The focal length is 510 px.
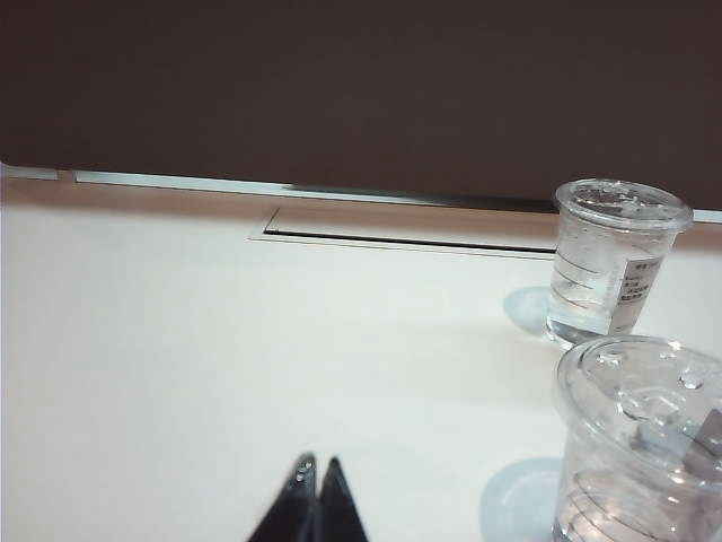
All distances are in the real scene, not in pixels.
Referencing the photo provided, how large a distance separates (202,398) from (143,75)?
49.2 centimetres

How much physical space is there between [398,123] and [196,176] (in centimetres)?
30.0

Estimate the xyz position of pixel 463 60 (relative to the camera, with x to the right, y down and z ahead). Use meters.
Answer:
(0.112, -0.256, 0.622)

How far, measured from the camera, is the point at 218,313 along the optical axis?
0.460m

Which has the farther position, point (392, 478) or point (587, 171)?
point (587, 171)

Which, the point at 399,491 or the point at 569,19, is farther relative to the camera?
the point at 569,19

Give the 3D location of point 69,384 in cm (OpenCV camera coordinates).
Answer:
(-21.5, 8.0, 36.8)

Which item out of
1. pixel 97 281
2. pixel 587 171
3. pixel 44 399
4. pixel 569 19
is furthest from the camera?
pixel 587 171

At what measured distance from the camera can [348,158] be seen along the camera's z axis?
70.2 centimetres

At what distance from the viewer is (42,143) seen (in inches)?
28.78

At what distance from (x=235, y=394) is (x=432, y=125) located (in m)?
0.447

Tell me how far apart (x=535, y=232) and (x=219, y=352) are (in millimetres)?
443

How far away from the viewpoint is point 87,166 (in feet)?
2.445

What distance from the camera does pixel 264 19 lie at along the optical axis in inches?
24.31

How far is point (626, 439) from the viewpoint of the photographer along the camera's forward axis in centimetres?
19.4

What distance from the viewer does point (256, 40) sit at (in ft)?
2.068

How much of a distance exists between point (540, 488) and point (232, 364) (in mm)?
234

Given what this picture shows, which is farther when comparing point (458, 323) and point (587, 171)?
point (587, 171)

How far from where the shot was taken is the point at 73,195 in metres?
0.711

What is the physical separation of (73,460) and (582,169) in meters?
0.642

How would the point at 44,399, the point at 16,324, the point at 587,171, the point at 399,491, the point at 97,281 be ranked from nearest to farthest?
the point at 399,491, the point at 44,399, the point at 16,324, the point at 97,281, the point at 587,171

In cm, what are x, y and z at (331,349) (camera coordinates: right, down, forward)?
(-3.2, 6.3, 41.9)

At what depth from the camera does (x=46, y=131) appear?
72.0cm
